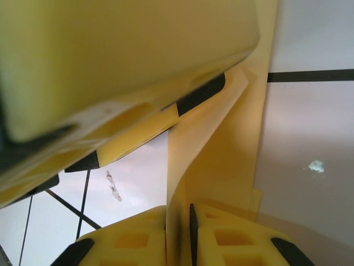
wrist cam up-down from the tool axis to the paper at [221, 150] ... 0.024 metres up
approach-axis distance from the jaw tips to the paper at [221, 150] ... 0.014 metres
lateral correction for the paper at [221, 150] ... right
